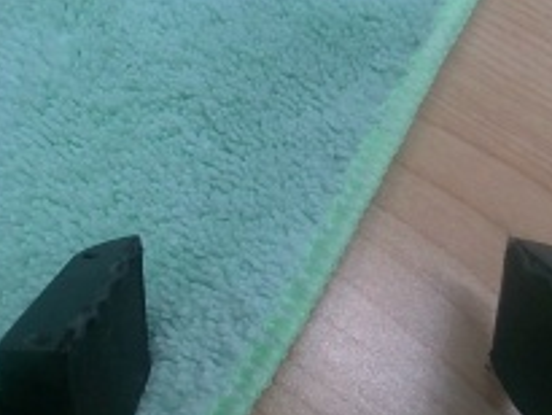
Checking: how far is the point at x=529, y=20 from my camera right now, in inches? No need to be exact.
The camera is 6 in from the point at x=529, y=20.
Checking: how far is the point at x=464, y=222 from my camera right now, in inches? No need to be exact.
The camera is 5 in from the point at x=464, y=222.
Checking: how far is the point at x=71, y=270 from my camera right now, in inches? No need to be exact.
The camera is 3 in from the point at x=71, y=270.
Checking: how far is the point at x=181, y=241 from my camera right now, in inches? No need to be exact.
The camera is 4 in from the point at x=181, y=241.
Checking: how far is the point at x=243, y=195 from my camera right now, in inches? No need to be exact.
The camera is 5 in from the point at x=243, y=195.
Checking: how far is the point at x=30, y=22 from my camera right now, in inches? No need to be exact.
The camera is 5 in from the point at x=30, y=22.
